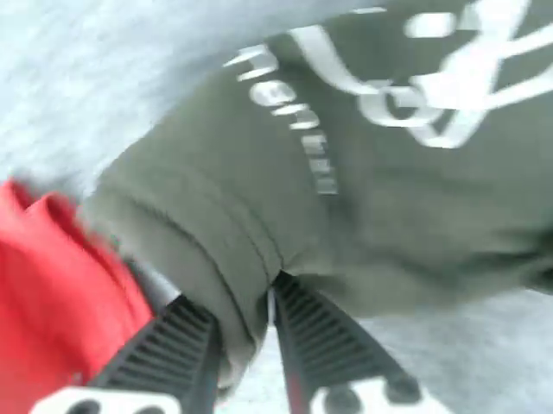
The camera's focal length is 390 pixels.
**I'd like the distance from the camera to pixel (160, 356).**
8.8 cm

**So how far is pixel (391, 191) from pixel (25, 40)?**
17.4 cm

**Need depth of pixel (391, 191) from the camera.**
16.9 cm

**Tell me the distance between the camera and pixel (165, 79).**
17.5 cm

**Tell me the distance between the camera and pixel (505, 115).**
15.4 cm

**Let me know the depth of pixel (25, 40).**
17.2 cm

**is pixel (442, 157) closer than 30 cm to the camera**
yes

